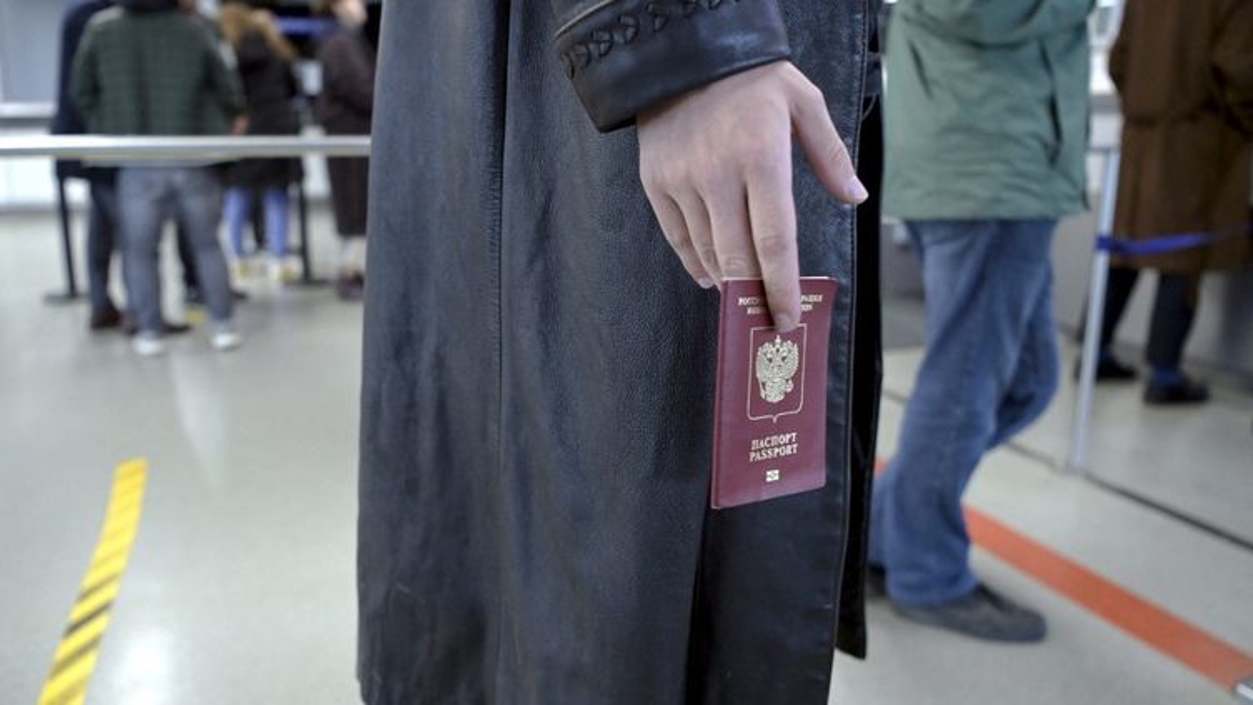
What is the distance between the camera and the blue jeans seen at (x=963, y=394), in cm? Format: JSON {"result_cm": 257.9}
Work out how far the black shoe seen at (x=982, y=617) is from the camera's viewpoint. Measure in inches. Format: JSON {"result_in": 107.0}
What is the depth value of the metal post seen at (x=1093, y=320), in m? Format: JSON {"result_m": 3.497}
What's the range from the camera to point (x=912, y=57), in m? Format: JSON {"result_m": 2.637}
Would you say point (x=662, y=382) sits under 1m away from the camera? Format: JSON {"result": false}
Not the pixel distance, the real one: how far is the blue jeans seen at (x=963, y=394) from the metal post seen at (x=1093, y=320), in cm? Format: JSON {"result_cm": 107.6}
